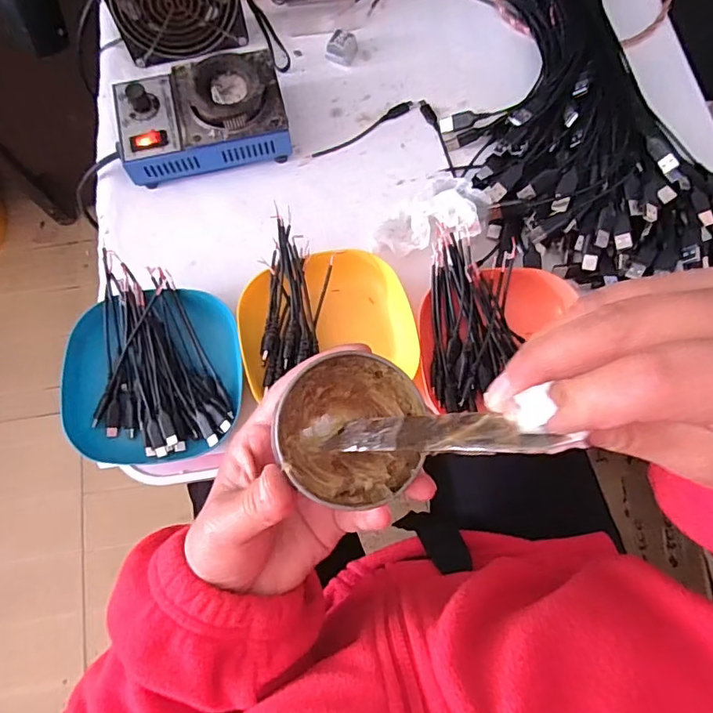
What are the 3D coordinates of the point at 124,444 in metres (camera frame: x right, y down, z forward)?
(-0.186, 0.071, 0.418)

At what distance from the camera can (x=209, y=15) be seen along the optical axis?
1.656ft

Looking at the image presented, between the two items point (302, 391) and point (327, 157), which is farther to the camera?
point (327, 157)

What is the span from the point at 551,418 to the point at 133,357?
1.180 ft

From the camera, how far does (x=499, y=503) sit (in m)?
0.466

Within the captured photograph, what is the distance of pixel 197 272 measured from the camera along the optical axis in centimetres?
47.3

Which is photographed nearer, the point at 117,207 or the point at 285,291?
the point at 285,291

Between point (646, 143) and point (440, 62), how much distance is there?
22.1 cm

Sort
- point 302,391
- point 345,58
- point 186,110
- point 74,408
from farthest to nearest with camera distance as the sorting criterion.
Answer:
point 345,58 > point 186,110 > point 74,408 > point 302,391

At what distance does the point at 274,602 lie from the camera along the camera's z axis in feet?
0.868

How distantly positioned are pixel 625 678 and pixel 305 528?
156 mm

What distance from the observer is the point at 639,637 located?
235 millimetres

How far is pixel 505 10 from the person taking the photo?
1.768 feet

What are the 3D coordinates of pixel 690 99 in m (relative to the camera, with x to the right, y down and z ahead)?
(0.333, -0.256, 0.518)

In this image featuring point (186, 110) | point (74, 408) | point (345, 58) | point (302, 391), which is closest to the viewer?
point (302, 391)

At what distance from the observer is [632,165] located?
1.419 ft

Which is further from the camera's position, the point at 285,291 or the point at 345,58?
the point at 345,58

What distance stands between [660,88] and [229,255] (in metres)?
0.467

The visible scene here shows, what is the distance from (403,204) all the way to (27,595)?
90.1 cm

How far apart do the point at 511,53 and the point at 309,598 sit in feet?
1.756

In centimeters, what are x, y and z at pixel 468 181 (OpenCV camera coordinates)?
(10.2, -15.9, 47.1)

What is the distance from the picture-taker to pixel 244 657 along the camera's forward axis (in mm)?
260

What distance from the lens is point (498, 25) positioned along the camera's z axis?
0.538 meters
